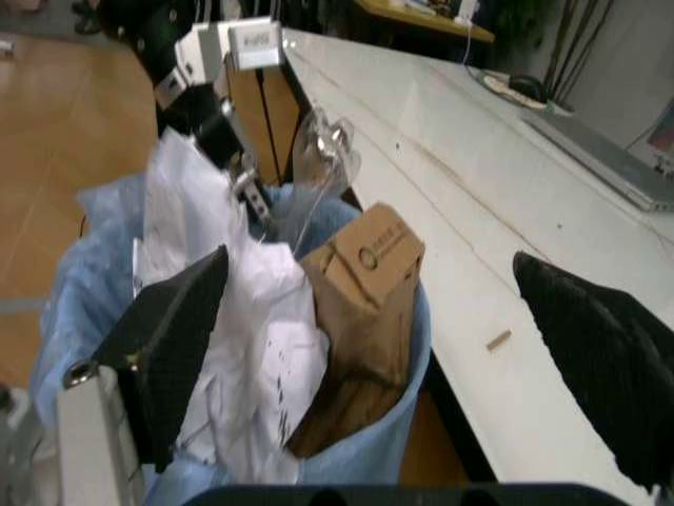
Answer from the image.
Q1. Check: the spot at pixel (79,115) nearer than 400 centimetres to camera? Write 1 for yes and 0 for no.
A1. 1

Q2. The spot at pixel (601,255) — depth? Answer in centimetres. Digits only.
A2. 44.3

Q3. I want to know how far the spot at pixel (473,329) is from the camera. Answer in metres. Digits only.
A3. 0.302

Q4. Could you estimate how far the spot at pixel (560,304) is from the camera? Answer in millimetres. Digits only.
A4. 97

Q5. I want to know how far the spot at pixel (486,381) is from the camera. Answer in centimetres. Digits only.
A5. 26.7

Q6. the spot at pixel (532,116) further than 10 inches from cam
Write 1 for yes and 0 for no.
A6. 1

